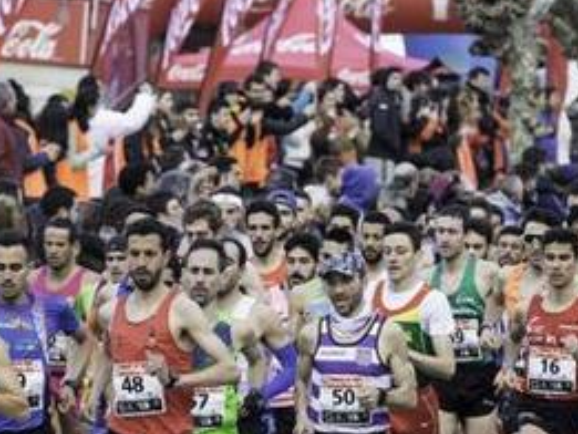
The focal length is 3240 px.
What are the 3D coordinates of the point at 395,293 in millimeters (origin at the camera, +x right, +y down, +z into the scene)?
(537, 386, 16362)

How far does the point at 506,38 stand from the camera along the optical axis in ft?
114

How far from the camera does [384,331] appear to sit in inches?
575

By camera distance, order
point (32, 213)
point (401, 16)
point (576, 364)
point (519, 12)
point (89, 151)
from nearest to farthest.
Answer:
1. point (576, 364)
2. point (32, 213)
3. point (89, 151)
4. point (519, 12)
5. point (401, 16)

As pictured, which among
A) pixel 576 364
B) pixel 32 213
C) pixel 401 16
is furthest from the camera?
pixel 401 16

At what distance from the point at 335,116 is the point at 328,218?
597 cm

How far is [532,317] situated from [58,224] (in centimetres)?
268

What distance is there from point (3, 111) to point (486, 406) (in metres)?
5.61

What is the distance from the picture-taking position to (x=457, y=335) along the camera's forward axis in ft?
59.8

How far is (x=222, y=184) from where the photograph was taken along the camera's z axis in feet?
74.0

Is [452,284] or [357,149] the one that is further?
[357,149]

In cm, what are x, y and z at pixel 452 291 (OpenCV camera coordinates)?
(93, 42, 1835)

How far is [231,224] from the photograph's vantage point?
1997 cm

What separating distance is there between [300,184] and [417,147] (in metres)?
2.93

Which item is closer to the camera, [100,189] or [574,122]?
[100,189]

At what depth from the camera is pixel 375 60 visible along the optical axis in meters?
32.4

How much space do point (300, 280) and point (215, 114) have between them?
377 inches

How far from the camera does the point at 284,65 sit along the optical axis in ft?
111

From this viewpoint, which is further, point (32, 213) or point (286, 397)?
point (32, 213)

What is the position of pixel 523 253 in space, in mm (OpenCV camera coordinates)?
(1419, 220, 19554)

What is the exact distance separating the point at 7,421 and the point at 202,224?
12.0ft

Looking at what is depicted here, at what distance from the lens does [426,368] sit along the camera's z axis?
1549 centimetres

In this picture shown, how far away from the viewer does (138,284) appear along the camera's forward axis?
14024 mm
